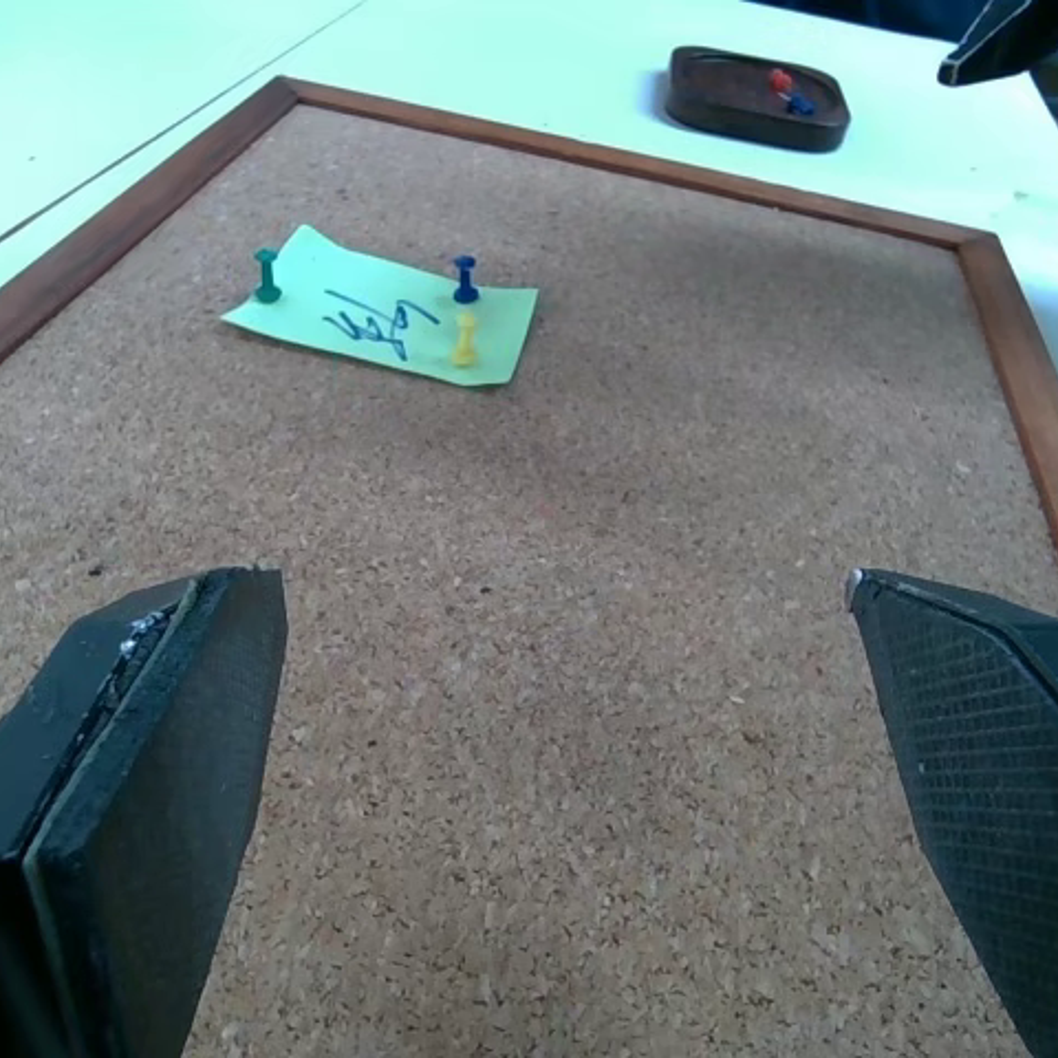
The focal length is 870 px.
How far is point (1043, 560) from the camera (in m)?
0.21
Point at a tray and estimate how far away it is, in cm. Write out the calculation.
Pixel: (759, 100)
Opposite edges: (669, 83), (849, 119)
Apparent size = √((849 - 669)² + (119 - 83)²) = 184 px
Actual size ≈ 8.9 cm
Distance = focal length × actual size / apparent size = 870 × 8.9 / 184 = 42.1 cm
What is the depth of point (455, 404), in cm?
22.5
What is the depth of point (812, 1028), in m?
0.13
